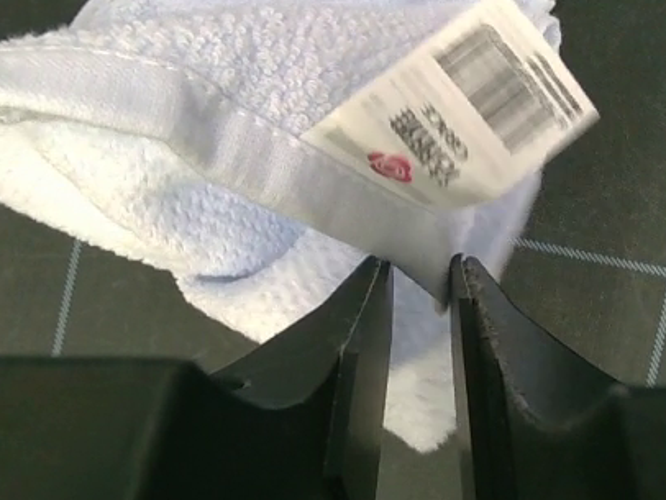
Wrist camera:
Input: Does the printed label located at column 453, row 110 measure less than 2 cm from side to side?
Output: No
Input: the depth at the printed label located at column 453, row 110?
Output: The depth is 11.3 cm.
